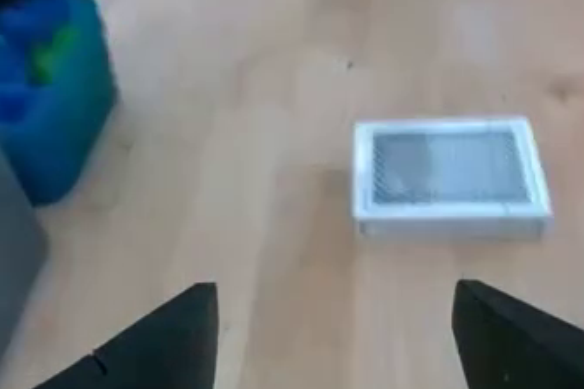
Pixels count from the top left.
[request] I'd like to know the width of the card pack. (in m)
[reply] Approx. 0.092 m.
[request] Quick one: depth of the card pack? (in m)
[reply] Approx. 0.281 m.
